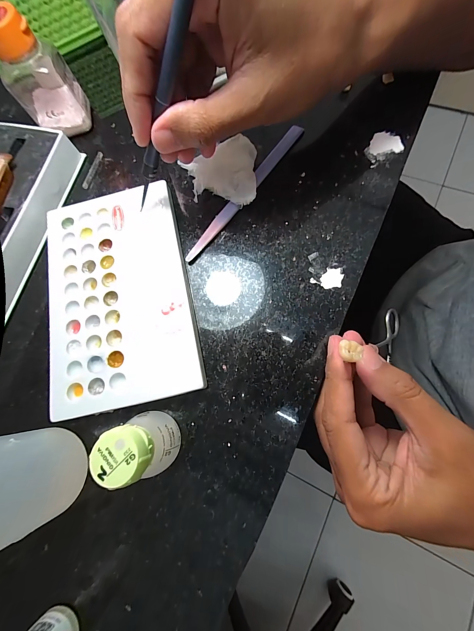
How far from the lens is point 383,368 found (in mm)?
137

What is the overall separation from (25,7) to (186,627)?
47.3 cm

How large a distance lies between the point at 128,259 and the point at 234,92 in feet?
0.377

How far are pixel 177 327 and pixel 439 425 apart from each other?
5.71 inches

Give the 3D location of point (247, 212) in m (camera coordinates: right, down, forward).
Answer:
(0.008, -0.075, 0.189)

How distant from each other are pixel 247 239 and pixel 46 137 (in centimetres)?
18.0

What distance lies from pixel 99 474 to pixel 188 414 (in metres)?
0.054

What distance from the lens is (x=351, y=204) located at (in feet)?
0.601

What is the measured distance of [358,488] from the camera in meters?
0.126

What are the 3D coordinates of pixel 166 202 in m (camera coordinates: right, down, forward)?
(-0.050, -0.081, 0.185)

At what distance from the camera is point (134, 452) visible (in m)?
0.113

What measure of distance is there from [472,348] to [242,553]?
0.270 meters

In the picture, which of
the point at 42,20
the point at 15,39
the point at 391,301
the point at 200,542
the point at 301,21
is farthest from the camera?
the point at 391,301

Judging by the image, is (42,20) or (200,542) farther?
(42,20)

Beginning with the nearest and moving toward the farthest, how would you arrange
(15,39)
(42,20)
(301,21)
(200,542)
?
(301,21), (200,542), (15,39), (42,20)

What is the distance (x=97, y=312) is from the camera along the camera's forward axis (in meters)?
0.169

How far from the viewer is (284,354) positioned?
0.159 metres

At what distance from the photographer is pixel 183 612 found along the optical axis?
128 mm

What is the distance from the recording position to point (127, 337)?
0.163m

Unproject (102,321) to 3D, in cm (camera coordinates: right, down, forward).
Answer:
(-8.7, 0.4, 16.7)

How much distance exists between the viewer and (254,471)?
143mm

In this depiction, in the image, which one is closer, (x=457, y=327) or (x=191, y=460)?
(x=191, y=460)

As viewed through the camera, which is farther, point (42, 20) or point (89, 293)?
point (42, 20)
